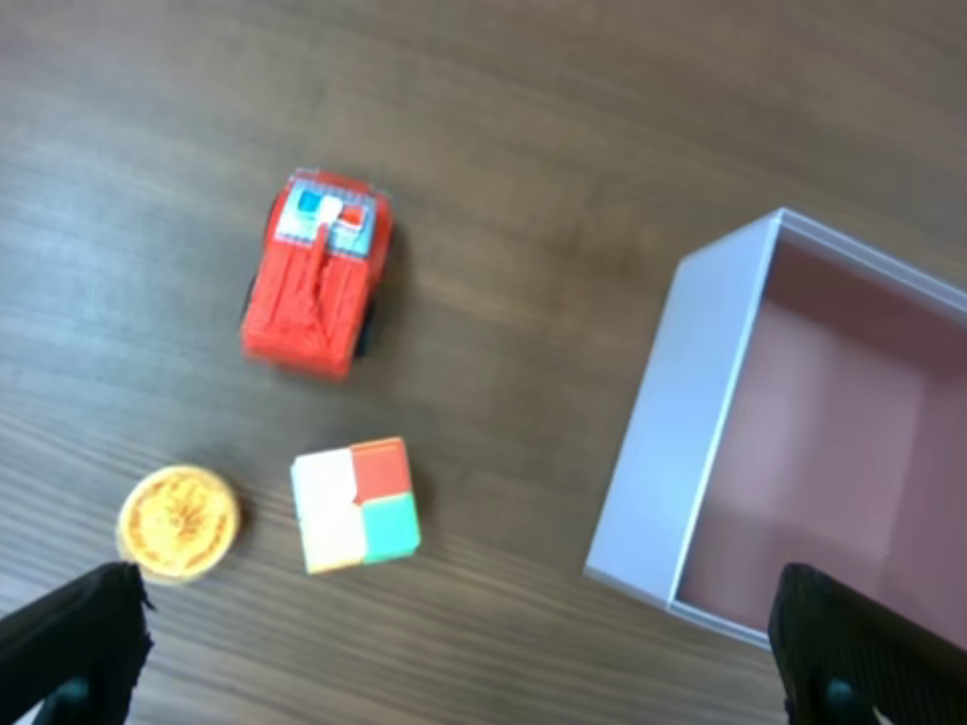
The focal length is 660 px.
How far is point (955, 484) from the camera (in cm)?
36.1
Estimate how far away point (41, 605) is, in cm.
7.7
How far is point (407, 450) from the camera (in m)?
0.35
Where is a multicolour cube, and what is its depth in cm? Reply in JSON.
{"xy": [357, 506], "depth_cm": 29.4}
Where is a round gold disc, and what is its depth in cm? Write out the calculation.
Position in the image: (176, 524)
Opposite edges: (135, 486), (220, 557)
Apparent size = √((220 - 135)² + (557 - 486)²) = 111 px
Physical size ≈ 5.1 cm
Distance from the camera = focal length × physical size / apparent size = 660 × 5.1 / 111 = 30.3 cm
